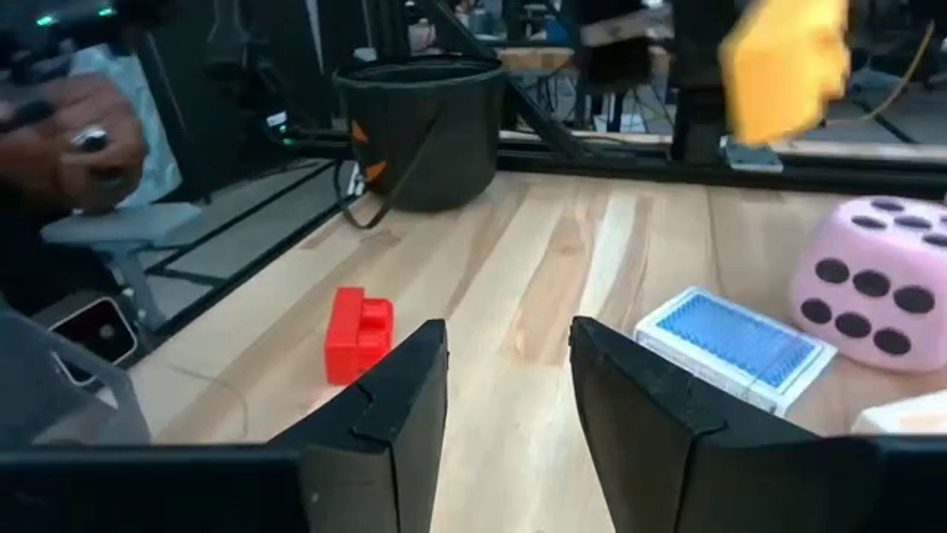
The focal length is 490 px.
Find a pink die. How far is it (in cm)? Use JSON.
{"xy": [869, 280], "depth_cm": 26.3}
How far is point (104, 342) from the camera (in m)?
0.298
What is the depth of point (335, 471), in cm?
4.2
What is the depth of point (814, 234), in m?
0.289
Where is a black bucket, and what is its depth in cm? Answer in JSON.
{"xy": [422, 102], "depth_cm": 42.6}
